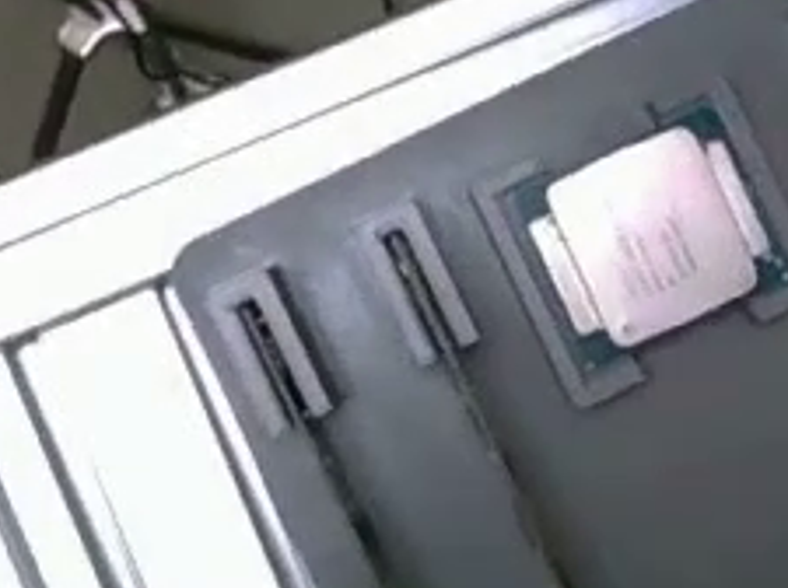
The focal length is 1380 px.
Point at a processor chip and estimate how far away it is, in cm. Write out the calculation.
Pixel: (653, 232)
Opposite edges: (550, 283), (748, 194)
Size in pixels = √((748 − 550)² + (283 − 194)²) = 217 px
Real size ≈ 5.0 cm
Distance from the camera = focal length × real size ÷ size in pixels = 1380 × 5.0 ÷ 217 = 31.8 cm
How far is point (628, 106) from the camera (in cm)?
33.0
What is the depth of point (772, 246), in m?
0.320
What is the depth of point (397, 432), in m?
0.327
